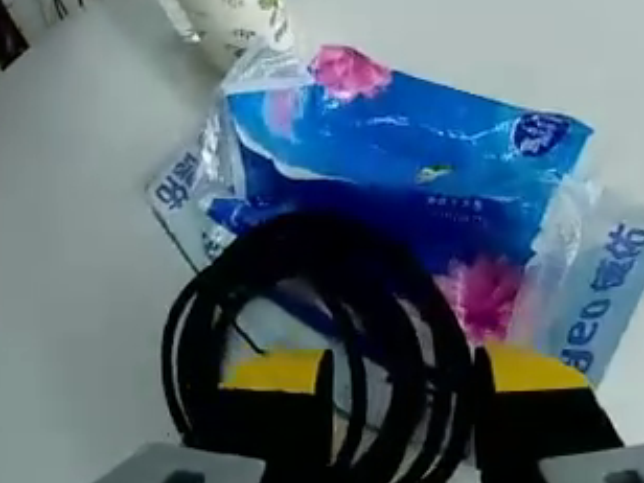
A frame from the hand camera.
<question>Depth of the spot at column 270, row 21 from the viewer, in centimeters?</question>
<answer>Approx. 22 centimeters</answer>
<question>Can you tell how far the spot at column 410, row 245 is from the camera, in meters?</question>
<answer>Approx. 0.14 meters</answer>
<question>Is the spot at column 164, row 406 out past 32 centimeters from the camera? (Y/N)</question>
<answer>N</answer>
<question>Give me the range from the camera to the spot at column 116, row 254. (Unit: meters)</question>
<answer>Approx. 0.21 meters</answer>
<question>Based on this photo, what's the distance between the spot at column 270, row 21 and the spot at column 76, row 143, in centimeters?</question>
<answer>Approx. 16 centimeters</answer>
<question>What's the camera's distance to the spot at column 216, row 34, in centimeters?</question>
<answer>Approx. 22 centimeters</answer>
